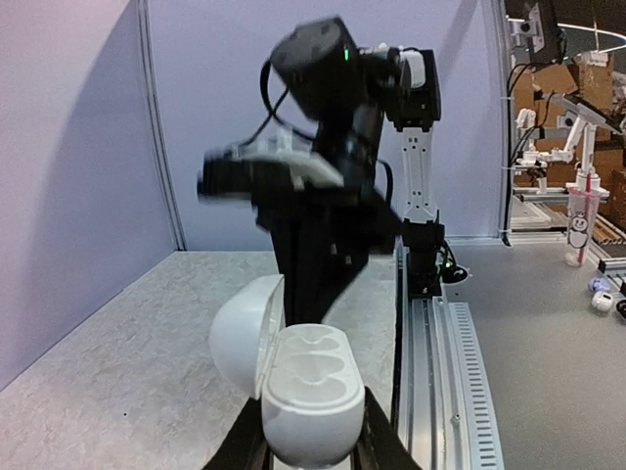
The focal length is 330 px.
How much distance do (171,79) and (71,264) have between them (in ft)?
2.053

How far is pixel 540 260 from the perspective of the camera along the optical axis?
0.682 metres

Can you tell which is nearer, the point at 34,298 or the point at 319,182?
the point at 319,182

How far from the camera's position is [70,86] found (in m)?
0.635

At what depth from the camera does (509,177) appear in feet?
2.516

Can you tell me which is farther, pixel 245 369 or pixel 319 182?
pixel 319 182

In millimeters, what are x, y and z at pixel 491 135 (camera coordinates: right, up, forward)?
(470, 246, 755)

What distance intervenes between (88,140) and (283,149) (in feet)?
2.609

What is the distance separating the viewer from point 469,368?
428mm

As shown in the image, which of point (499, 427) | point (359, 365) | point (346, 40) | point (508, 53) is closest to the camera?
point (346, 40)

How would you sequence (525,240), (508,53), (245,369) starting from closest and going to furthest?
(245,369) < (508,53) < (525,240)

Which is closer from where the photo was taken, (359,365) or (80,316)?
(359,365)

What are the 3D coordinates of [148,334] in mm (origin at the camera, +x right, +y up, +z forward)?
(-332, -213, 605)

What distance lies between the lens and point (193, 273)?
2.819 feet

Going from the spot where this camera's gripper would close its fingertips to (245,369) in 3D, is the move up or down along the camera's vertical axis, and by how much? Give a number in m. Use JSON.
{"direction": "up", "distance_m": 0.024}

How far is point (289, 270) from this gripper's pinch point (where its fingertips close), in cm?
13.4

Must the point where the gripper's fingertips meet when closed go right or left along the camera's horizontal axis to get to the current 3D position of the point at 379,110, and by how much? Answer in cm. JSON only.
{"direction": "right", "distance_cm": 5.9}

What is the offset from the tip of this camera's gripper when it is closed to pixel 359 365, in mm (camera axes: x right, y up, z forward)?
(75, -155, 387)

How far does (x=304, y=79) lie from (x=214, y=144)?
2.668 ft

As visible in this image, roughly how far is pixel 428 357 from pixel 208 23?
1.005 m

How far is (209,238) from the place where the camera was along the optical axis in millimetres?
1073

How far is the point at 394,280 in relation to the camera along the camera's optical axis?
710mm

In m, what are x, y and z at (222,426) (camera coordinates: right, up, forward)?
(-0.119, -0.266, 0.388)

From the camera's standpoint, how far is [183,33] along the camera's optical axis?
85.0cm

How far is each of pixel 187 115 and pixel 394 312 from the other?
81.8 cm

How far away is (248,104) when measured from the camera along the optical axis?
886 millimetres

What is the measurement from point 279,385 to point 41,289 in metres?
0.786
